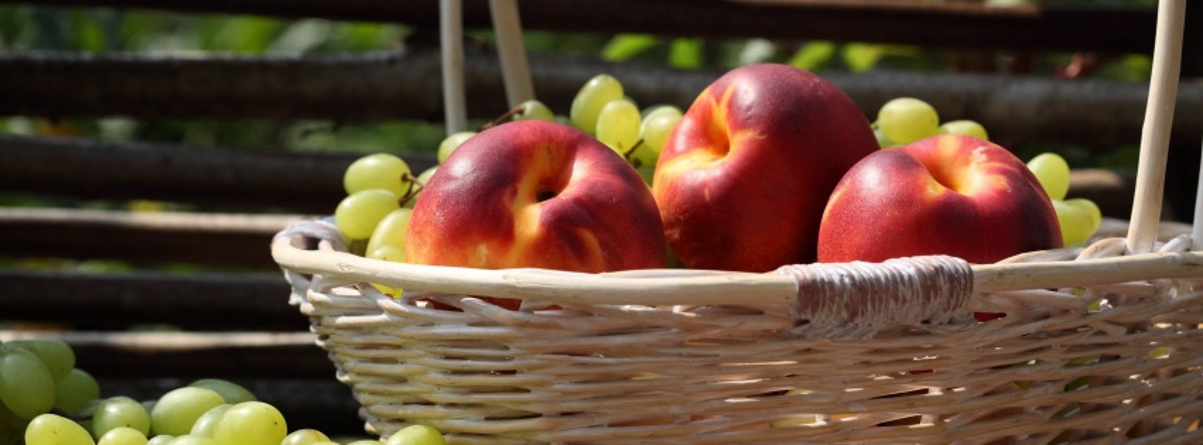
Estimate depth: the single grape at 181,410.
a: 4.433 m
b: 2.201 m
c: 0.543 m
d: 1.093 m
c
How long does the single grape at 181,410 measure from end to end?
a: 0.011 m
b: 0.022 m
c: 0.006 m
b
